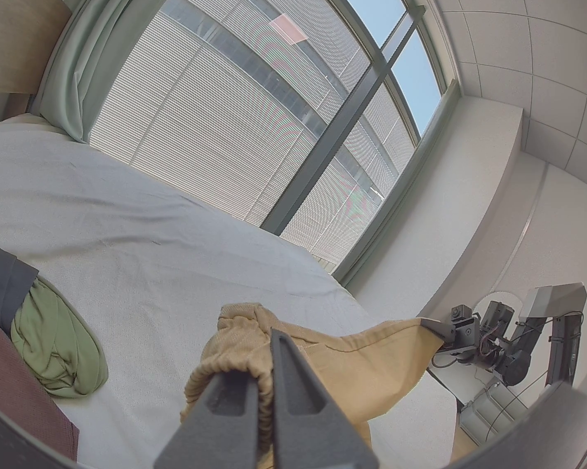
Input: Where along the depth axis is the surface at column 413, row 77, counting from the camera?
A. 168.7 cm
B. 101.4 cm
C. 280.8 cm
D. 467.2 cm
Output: A
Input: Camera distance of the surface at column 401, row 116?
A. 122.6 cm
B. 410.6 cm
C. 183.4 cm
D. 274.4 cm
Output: C
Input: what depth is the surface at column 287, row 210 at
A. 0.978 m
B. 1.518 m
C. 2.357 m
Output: B
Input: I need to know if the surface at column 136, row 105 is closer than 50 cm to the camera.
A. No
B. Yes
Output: A
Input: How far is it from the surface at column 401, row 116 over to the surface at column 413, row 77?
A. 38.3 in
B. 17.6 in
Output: B
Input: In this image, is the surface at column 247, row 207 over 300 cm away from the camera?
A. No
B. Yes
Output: A
